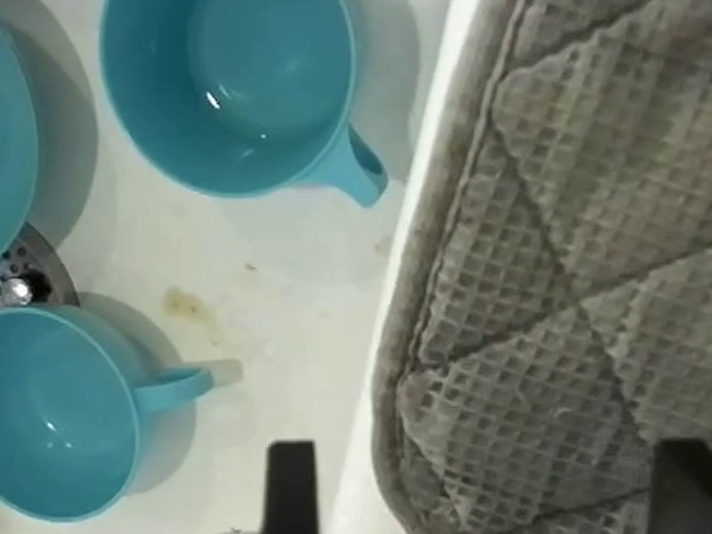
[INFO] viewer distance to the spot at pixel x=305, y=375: 461 millimetres.
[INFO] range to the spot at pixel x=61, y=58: 451 millimetres.
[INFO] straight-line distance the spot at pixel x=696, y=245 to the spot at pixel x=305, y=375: 268 millimetres.
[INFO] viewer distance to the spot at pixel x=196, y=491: 493 millimetres.
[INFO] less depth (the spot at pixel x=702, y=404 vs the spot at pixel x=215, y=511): The spot at pixel x=702, y=404.
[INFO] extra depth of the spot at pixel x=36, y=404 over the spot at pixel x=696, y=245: 272 millimetres.
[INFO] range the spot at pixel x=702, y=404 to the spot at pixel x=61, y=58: 323 millimetres.
